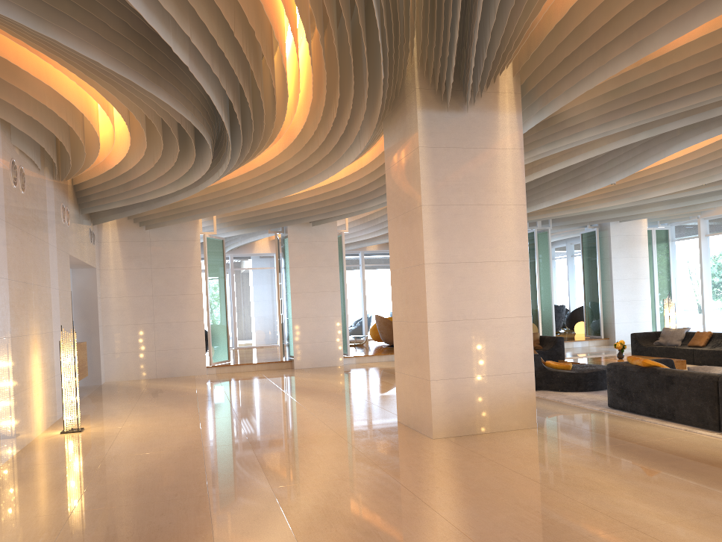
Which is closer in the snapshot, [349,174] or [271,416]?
[271,416]

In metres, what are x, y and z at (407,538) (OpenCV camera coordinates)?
(0.29, 1.66, 4.01)

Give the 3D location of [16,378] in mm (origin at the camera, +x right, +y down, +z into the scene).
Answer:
(-3939, 1237, 7644)

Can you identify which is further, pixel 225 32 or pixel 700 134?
pixel 700 134

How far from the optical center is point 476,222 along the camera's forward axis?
23.8ft

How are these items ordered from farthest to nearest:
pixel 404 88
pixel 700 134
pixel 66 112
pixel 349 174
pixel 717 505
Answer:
pixel 349 174
pixel 700 134
pixel 66 112
pixel 404 88
pixel 717 505

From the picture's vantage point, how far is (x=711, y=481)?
191 inches

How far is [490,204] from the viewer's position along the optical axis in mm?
7303

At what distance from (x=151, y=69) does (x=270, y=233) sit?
10707mm

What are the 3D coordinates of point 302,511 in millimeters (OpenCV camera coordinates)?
(-423, 1727, 4698)

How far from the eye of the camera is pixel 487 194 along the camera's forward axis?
23.9 feet

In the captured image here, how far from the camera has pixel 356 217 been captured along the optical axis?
18.1m

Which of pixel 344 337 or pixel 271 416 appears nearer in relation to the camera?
pixel 271 416

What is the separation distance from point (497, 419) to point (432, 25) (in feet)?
13.5

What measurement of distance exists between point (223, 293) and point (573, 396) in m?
10.1

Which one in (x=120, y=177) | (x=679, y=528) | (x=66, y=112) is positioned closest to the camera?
(x=679, y=528)

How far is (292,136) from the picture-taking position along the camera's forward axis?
32.3 feet

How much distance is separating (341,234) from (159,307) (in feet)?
15.8

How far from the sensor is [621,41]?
5.89 metres

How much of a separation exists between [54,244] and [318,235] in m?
7.24

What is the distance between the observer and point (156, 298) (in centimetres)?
1579

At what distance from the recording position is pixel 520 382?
286 inches

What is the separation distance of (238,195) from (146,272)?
421 centimetres
